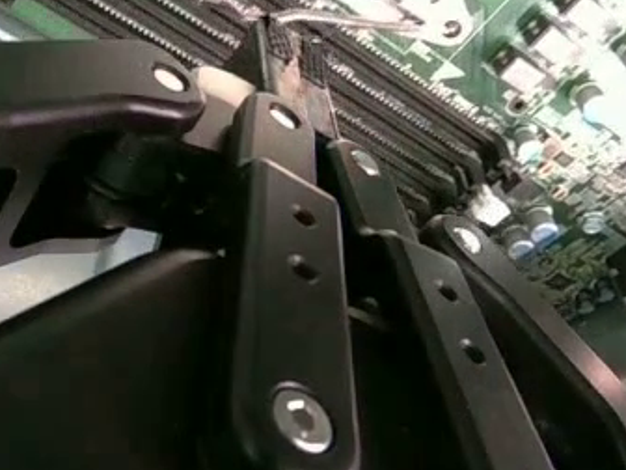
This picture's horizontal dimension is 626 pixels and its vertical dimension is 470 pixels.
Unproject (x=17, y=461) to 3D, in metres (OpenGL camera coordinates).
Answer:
(-0.025, -0.019, -0.059)

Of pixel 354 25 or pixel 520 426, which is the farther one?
pixel 354 25

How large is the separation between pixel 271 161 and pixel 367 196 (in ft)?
0.08

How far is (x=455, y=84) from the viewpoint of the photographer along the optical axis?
0.21m

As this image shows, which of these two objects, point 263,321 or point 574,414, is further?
point 574,414

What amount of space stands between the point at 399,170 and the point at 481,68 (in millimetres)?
37

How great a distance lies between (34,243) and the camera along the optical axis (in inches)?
4.35

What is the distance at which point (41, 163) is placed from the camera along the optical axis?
97 mm

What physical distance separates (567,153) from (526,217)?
2.3cm

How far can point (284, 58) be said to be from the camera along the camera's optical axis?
6.01 inches

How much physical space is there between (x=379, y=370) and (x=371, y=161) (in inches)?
2.13

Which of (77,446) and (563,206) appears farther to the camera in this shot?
(563,206)

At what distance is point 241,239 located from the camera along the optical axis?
0.305 ft

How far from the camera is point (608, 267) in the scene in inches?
10.03

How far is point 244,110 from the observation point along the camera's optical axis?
12.4 cm

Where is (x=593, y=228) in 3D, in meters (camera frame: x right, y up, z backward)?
(0.086, 0.002, -0.243)

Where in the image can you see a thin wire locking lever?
(367, 21)

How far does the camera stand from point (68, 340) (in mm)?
72
